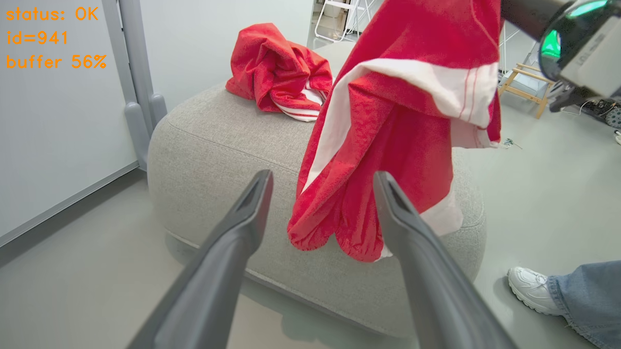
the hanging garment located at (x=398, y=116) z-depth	18.7 centimetres
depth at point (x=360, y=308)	37.6 centimetres
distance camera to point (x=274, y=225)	35.1 centimetres
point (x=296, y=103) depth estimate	37.3 centimetres
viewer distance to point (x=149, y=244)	56.7 centimetres
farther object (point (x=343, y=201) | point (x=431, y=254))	Point (x=343, y=201)
